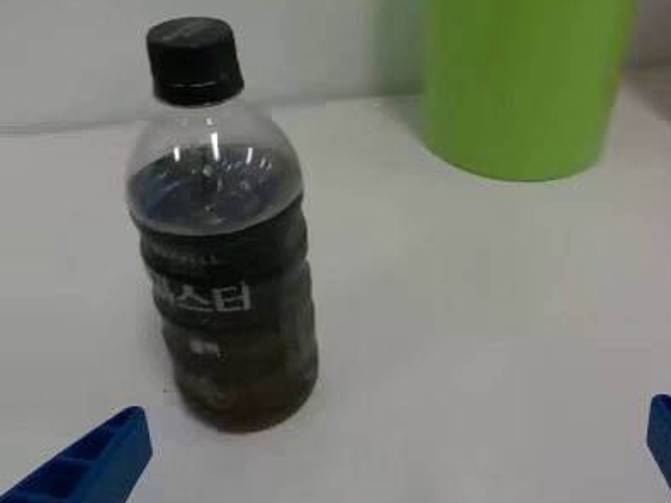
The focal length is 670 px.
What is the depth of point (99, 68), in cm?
54.7
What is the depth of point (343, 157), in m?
0.535
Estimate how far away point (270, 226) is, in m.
0.254
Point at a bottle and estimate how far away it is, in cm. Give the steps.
Location: (216, 204)
Edges: (140, 231), (303, 217)
Size in pixels = √((303 - 140)² + (231 - 217)²) = 164 px
Actual size ≈ 6.2 cm
Depth = focal length × actual size / size in pixels = 670 × 6.2 / 164 = 25.3 cm
